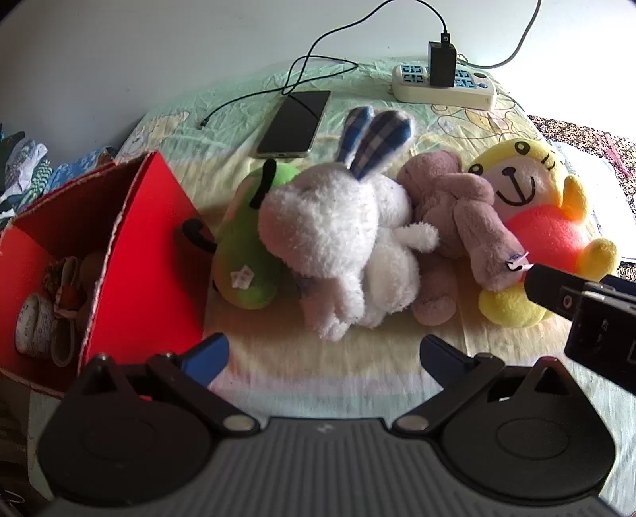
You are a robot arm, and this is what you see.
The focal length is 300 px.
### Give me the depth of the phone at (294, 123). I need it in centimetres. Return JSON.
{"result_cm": 38}

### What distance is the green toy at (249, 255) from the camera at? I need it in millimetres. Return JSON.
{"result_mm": 207}

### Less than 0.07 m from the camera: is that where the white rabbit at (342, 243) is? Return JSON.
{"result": false}

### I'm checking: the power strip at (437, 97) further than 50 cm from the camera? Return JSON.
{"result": false}

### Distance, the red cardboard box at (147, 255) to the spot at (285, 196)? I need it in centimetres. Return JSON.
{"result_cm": 11}

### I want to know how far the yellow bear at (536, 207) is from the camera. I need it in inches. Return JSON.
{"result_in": 7}

